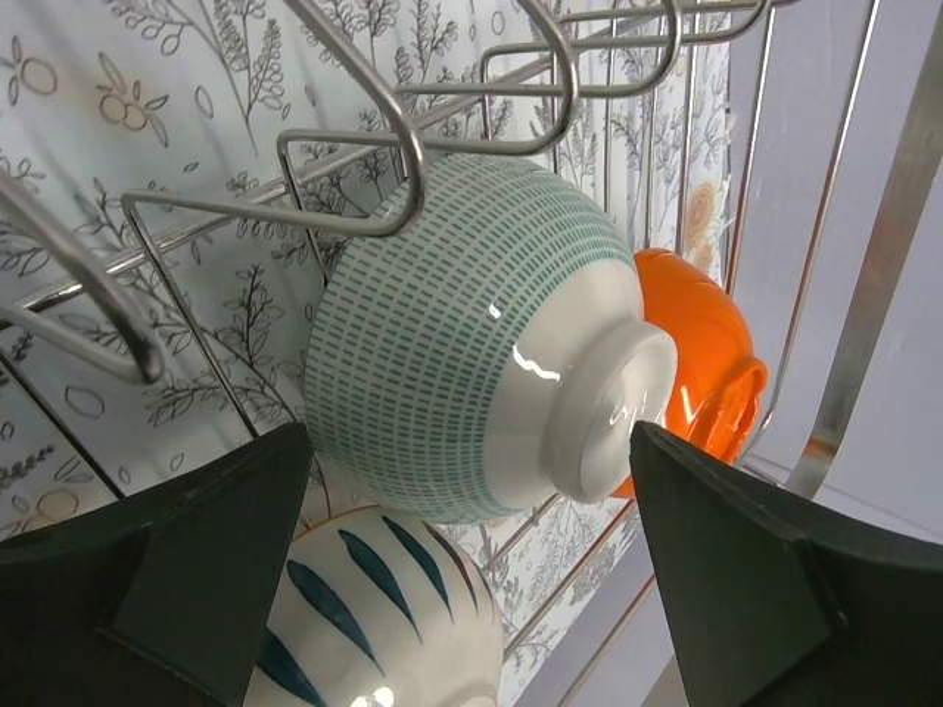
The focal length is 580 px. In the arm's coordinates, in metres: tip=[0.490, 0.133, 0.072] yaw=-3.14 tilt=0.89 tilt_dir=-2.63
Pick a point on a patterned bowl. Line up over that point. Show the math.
Patterned bowl: at (486, 367)
Where the gripper would land: (466, 434)
Gap right in the image ≈ -0.006 m (measured parallel to the ground, though from here the point appears right of the landing spot)
Gap up in the image ≈ 0.026 m
Image right, in the arm's axes = (cos(yaw), sin(yaw)) = (cos(-3.14), sin(-3.14)) = (-1.000, -0.002)
Image up, in the arm's axes = (-sin(yaw), cos(yaw)) = (0.002, -1.000)
Move = gap right * image right + gap up * image up = -0.006 * (-1.000, -0.002) + 0.026 * (0.002, -1.000) = (0.006, -0.026) m
Target = tip + move = (0.490, 0.133) + (0.006, -0.026) = (0.496, 0.107) m
Distance to move = sqrt(0.006^2 + (-0.026)^2) = 0.027 m
Lined up before moving (within 0.02 m)? 0.027 >= 0.02, so no
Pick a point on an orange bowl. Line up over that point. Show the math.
Orange bowl: at (722, 379)
Where the gripper would land: (466, 434)
Gap right in the image ≈ 0.116 m
Gap up in the image ≈ -0.022 m (measured parallel to the ground, though from here the point appears above the landing spot)
Image right, in the arm's axes = (cos(yaw), sin(yaw)) = (cos(-3.14), sin(-3.14)) = (-1.000, -0.002)
Image up, in the arm's axes = (-sin(yaw), cos(yaw)) = (0.002, -1.000)
Move = gap right * image right + gap up * image up = 0.116 * (-1.000, -0.002) + (-0.022) * (0.002, -1.000) = (-0.116, 0.022) m
Target = tip + move = (0.490, 0.133) + (-0.116, 0.022) = (0.374, 0.155) m
Distance to move = sqrt((-0.116)^2 + 0.022^2) = 0.118 m
Lined up before moving (within 0.02 m)? 0.118 >= 0.02, so no
